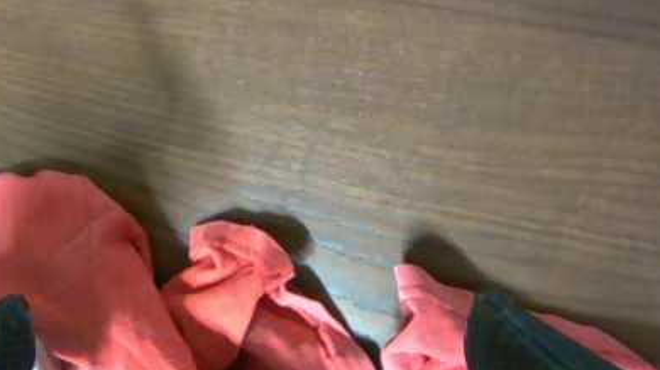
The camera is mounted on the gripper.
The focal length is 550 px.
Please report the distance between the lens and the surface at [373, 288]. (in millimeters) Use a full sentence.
In camera coordinates, the surface at [373, 288] has a depth of 329 millimeters.
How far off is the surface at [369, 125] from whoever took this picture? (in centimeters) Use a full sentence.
The estimated depth of the surface at [369, 125] from the camera is 32.5 centimeters.
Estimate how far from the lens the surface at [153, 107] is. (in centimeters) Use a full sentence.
The surface at [153, 107] lies at roughly 34.4 centimeters from the camera.
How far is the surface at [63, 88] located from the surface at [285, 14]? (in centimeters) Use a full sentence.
The vector from the surface at [63, 88] to the surface at [285, 14] has a length of 16.3 centimeters.
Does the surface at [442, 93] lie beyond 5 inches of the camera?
yep
